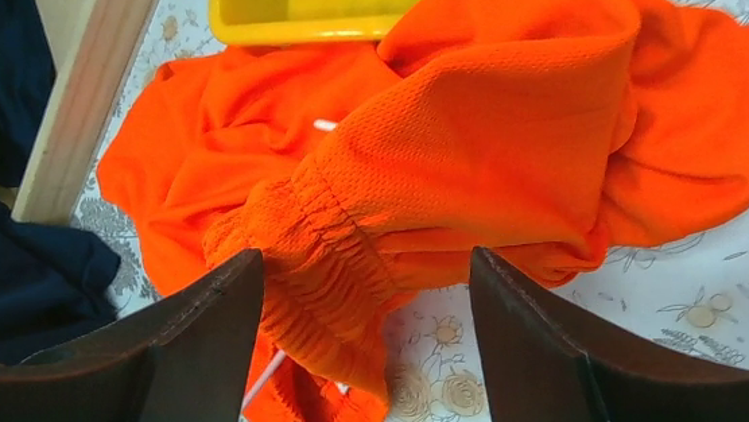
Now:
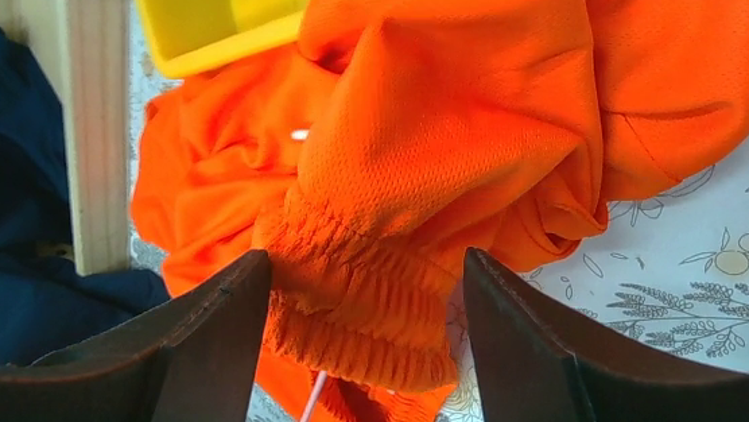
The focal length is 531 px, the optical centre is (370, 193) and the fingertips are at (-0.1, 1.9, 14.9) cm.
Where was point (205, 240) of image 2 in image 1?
[202, 205]
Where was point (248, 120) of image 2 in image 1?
[278, 103]
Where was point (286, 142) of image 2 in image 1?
[311, 130]
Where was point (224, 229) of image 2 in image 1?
[224, 199]
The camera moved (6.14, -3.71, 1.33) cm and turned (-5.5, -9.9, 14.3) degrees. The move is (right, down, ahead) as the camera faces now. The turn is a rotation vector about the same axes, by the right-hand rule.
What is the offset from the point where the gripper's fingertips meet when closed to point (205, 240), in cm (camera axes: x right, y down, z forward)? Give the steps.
Same point in image 1: (202, 205)
Lens distortion: small
Without the rotation = (202, 205) rotated by (5.5, 9.9, -14.3) degrees = (299, 183)
Disparity in x = 299 − 205 = 94 px
Pixels from centre = 299 − 370 = -71 px
Depth = (focal length × move right − pixels from centre × move ahead) ÷ disparity = (531 × 6.14 − (-71) × 1.33) ÷ 94 = (3260.34 − (-94.43)) ÷ 94 = 3354.77 ÷ 94 = 35.7 cm
Right of the camera = (x − centre x) × depth ÷ focal length = (205 − 370) × 35.7 ÷ 531 = -11.1 cm
Down from the camera = (y − centre y) × depth ÷ focal length = (240 − 193) × 35.7 ÷ 531 = 3.2 cm
From the fingertips = (right, down, depth) − fingertips = (-11.1, 3.2, 35.7) − (-0.1, 1.9, 14.9) = (-11.0, 1.3, 20.8) cm
Between the fingers? no
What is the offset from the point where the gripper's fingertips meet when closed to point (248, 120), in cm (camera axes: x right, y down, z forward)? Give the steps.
Same point in image 1: (278, 103)
Lens distortion: small
Without the rotation = (278, 103) rotated by (5.5, 9.9, -14.3) degrees = (343, 67)
Disparity in x = 343 − 248 = 95 px
Pixels from centre = 343 − 370 = -27 px
Depth = (focal length × move right − pixels from centre × move ahead) ÷ disparity = (531 × 6.14 − (-27) × 1.33) ÷ 95 = (3260.34 − (-35.91)) ÷ 95 = 3296.25 ÷ 95 = 34.7 cm
Right of the camera = (x − centre x) × depth ÷ focal length = (248 − 370) × 34.7 ÷ 531 = -8.0 cm
Down from the camera = (y − centre y) × depth ÷ focal length = (120 − 193) × 34.7 ÷ 531 = -4.8 cm
From the fingertips = (right, down, depth) − fingertips = (-8.0, -4.8, 34.7) − (-0.1, 1.9, 14.9) = (-7.9, -6.7, 19.8) cm
Between the fingers? no
